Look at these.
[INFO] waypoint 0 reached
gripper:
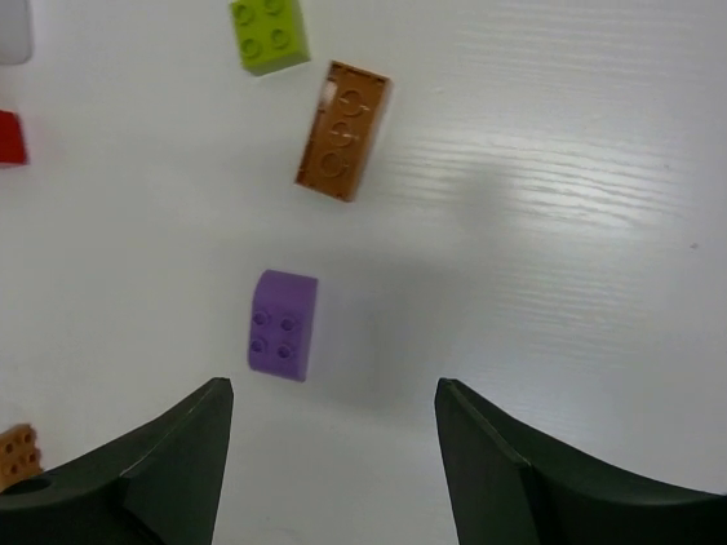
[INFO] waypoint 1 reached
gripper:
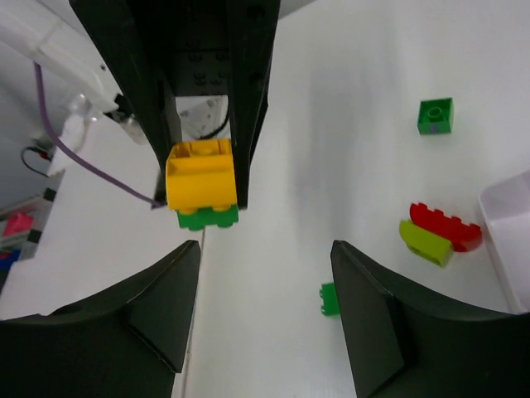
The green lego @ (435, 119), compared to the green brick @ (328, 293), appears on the right side in the image.
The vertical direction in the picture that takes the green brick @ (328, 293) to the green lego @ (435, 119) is up.
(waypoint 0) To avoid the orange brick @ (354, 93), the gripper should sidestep left.
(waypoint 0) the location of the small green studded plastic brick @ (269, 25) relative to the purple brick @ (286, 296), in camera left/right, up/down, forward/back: 0.5 centimeters left, 13.2 centimeters up and 3.2 centimeters back
